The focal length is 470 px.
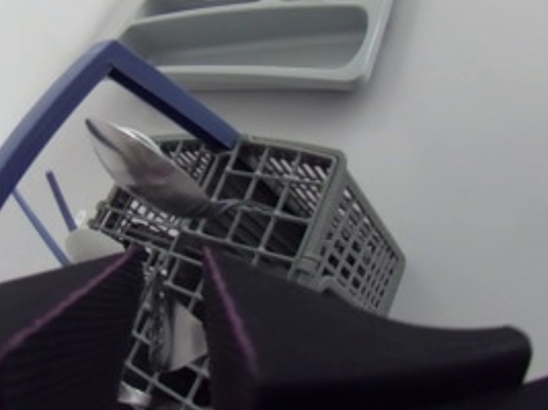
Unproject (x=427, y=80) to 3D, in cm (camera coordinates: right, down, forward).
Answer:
(12.3, -9.3, 34.2)

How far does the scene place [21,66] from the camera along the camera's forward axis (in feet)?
2.181

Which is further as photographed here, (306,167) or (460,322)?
(460,322)

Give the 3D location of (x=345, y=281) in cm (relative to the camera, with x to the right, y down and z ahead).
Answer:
(3.5, 3.8, 22.3)

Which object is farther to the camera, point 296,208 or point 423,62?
point 423,62

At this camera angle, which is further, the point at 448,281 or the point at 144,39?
the point at 144,39

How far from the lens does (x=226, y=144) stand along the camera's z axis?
0.754 feet

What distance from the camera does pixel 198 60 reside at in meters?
0.521

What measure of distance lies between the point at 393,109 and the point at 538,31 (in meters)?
0.137

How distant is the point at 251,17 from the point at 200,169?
0.265 metres

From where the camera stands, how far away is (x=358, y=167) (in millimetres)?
341

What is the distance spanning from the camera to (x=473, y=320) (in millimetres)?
249

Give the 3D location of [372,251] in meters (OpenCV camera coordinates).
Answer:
(0.053, 0.025, 0.245)

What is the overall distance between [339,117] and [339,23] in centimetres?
9.6

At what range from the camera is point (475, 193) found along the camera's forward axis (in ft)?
0.930

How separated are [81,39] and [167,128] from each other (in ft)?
1.339

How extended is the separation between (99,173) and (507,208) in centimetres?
43.3

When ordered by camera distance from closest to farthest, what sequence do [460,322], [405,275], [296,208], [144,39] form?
1. [296,208]
2. [460,322]
3. [405,275]
4. [144,39]

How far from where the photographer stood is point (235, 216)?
8.43 inches

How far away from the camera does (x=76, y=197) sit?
0.517 m

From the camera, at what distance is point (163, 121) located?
19.60 inches

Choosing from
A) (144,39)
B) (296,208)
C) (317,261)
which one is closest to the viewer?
(317,261)

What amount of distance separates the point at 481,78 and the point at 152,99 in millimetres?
247
